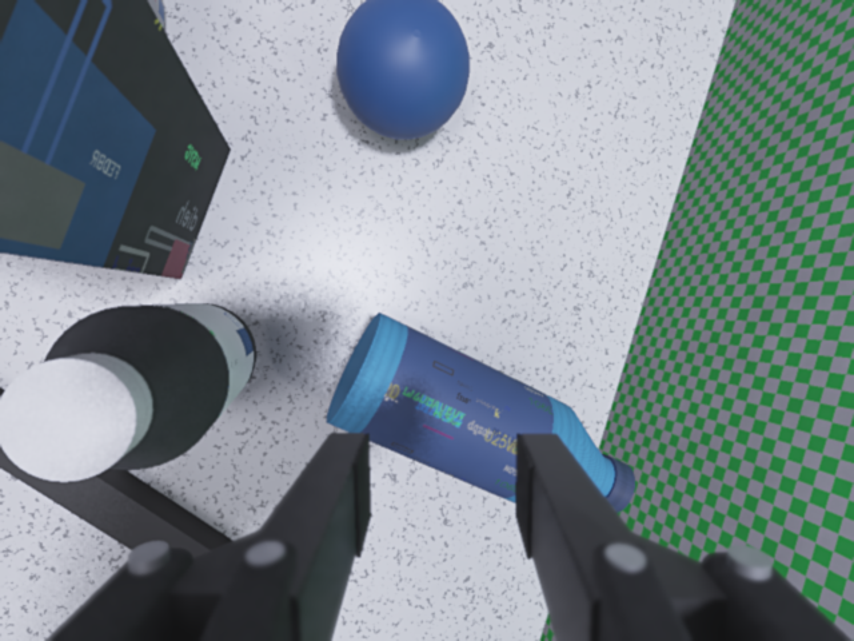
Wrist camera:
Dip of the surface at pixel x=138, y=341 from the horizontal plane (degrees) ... 63
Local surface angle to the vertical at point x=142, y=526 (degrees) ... 90
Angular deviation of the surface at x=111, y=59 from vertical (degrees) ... 0
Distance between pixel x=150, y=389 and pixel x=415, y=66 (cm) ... 17
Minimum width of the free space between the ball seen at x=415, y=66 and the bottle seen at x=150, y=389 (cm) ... 12
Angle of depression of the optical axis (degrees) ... 77
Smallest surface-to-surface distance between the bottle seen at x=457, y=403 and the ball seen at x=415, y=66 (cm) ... 9
